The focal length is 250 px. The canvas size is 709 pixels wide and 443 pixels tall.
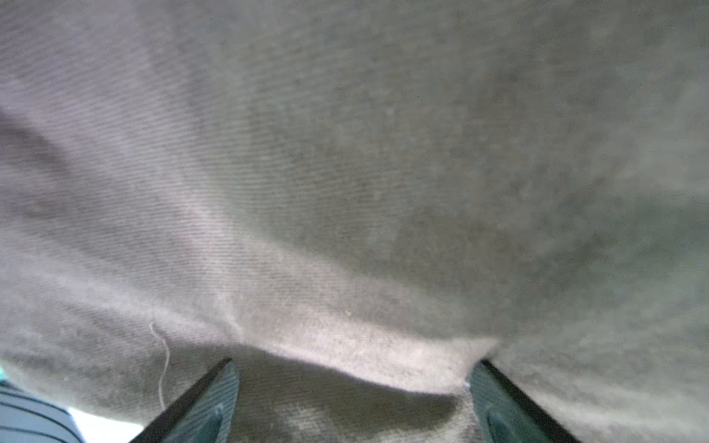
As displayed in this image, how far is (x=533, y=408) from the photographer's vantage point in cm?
6.8

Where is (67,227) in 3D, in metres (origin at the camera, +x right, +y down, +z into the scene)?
(-0.084, 0.000, 0.074)

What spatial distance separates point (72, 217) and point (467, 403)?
156 mm

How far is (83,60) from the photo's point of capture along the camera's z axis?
0.058 metres

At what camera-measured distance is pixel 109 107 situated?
62 mm

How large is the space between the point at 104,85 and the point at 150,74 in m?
0.012

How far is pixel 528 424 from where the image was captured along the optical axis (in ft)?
0.208

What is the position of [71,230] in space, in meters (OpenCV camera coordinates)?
(-0.083, 0.001, 0.074)

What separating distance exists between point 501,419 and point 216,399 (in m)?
0.090

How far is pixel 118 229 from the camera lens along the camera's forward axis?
0.077m

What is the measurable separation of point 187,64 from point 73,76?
29 millimetres

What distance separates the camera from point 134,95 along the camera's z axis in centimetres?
6.0

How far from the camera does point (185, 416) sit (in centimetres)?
6.7

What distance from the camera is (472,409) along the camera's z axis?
0.108 m

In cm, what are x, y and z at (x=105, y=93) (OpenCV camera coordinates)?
(-6.0, -3.1, 6.1)

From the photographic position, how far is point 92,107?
0.062 m
